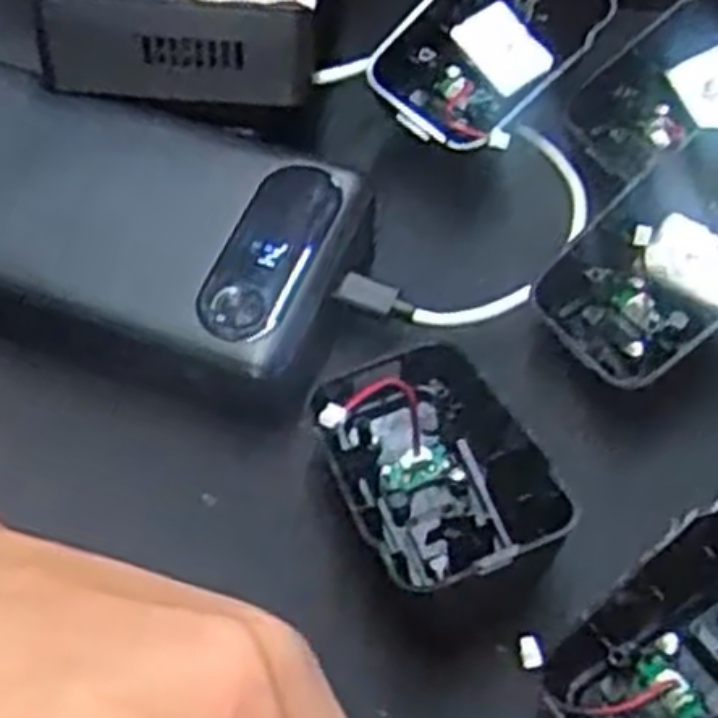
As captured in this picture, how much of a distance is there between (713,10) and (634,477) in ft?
0.440

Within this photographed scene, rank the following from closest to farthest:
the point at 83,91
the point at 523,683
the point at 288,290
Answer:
1. the point at 523,683
2. the point at 288,290
3. the point at 83,91

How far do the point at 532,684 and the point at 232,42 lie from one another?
0.184 meters

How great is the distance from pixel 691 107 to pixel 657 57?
1.8cm

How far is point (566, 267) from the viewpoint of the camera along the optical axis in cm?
29.8

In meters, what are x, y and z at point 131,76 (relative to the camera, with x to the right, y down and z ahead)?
(-0.064, -0.079, 0.322)

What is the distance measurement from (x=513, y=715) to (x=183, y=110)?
18.6cm

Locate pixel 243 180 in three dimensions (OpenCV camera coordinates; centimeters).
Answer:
(-3.1, -4.8, 30.9)

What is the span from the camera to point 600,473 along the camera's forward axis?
30.9 centimetres

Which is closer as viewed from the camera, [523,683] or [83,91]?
[523,683]

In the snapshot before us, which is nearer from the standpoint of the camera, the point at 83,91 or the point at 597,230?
the point at 597,230

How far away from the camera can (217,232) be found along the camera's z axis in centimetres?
30.0

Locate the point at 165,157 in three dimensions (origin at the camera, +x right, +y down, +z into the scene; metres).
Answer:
(-0.053, -0.056, 0.318)

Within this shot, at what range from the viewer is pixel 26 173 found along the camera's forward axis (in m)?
0.314

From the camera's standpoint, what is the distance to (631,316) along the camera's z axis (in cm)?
30.1

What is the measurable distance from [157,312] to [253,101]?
0.074m

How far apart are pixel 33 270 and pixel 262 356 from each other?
0.213 ft

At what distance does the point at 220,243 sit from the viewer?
0.299 m

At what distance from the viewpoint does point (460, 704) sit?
0.870 ft

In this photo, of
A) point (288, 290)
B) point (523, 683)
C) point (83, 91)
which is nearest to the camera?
point (523, 683)

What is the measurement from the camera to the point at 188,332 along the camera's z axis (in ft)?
0.949

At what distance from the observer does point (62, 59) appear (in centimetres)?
32.1
